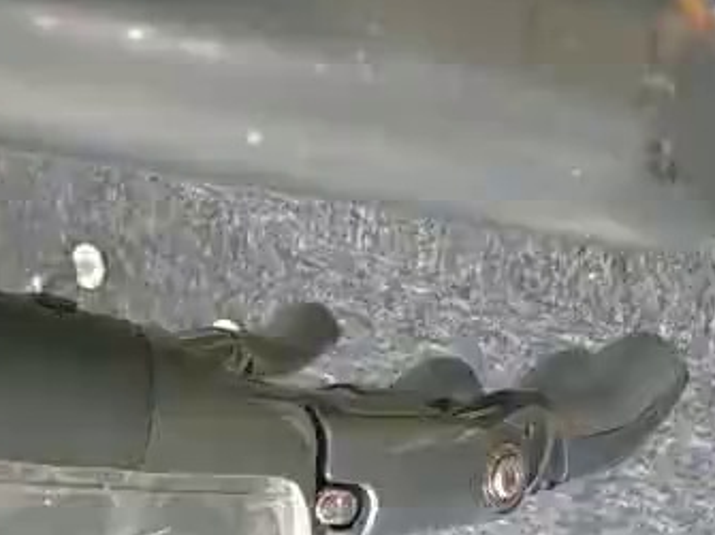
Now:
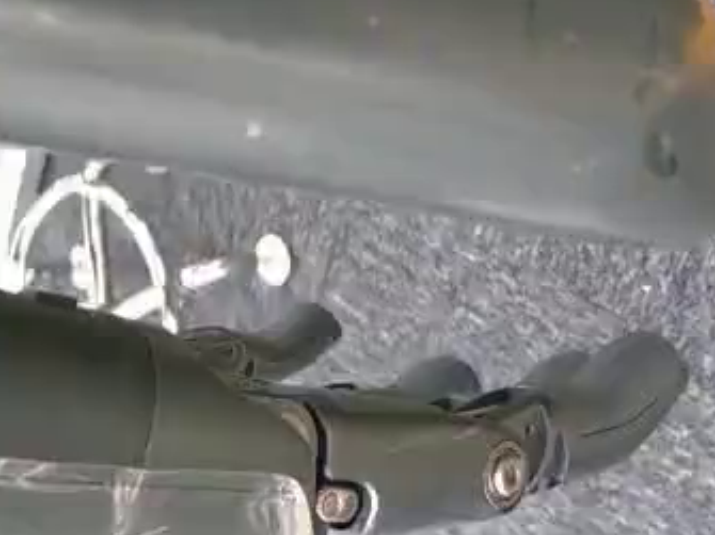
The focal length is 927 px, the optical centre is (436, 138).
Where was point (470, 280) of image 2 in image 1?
[425, 312]
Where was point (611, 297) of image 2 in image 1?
[560, 292]
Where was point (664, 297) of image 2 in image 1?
[610, 280]
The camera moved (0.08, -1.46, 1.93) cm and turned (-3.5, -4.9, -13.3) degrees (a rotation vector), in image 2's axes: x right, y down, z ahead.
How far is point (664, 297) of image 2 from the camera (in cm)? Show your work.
In image 1: (610, 280)
Lens distortion: small
With the camera's turn undone = (610, 280) rotated by (3.5, 4.9, 13.3) degrees = (660, 271)
Disparity in y = 271 - 297 = -26 px
Pixels from centre = 271 - 138 = 133 px
Depth = (focal length * move down - pixels from centre * move ahead) / disparity = (927 * (-1.46) - 133 * 1.93) / (-26) = (-1353.42 - 256.69) / (-26) = -1610.11 / (-26) = 61.9 cm
